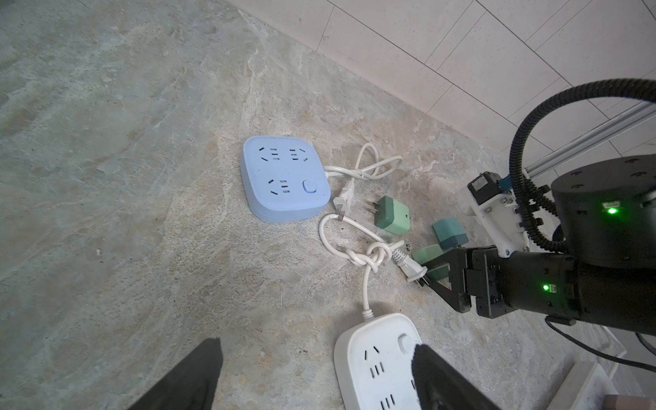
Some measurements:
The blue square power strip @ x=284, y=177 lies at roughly 26.0 cm from the camera.
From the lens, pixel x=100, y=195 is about 20.3 cm away.
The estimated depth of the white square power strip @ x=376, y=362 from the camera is 21.6 cm.
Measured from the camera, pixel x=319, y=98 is 41.3 cm away.
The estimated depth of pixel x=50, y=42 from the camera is 24.4 cm.
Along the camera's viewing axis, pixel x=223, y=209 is 24.7 cm out.
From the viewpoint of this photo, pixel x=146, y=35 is 30.4 cm away.
